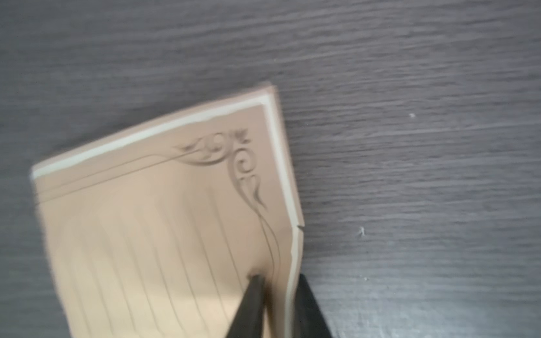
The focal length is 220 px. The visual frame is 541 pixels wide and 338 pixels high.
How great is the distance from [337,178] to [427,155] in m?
0.040

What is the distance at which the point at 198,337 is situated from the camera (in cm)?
9.8

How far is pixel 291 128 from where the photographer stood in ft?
0.329

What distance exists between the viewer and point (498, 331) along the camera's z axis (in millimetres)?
96

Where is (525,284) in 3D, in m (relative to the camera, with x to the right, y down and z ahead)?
(0.112, 0.048, 0.094)

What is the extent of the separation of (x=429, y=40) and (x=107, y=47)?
0.149 m

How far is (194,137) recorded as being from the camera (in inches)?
3.67

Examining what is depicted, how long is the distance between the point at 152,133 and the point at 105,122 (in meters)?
0.033

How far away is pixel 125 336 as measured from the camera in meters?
0.103

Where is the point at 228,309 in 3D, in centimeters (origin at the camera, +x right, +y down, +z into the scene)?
(-1.8, 5.7, 9.6)

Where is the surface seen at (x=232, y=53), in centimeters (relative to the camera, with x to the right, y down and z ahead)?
(-1.8, -5.1, 10.1)

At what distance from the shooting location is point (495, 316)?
0.096 m

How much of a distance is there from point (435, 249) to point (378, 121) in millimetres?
60

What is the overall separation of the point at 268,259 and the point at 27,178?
0.422ft

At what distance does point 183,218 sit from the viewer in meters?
0.096

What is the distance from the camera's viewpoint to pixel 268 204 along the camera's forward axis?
0.304 feet

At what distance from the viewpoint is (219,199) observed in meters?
0.094

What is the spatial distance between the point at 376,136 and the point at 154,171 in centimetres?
9.9
